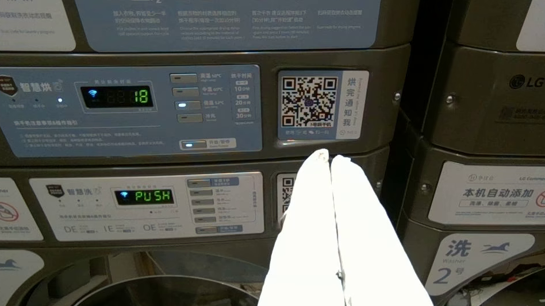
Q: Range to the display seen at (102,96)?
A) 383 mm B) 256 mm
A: A
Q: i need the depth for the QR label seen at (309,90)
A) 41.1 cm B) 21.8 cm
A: A
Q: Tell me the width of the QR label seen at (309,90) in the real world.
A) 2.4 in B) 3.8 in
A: A
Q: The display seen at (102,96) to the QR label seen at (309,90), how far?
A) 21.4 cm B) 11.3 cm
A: A
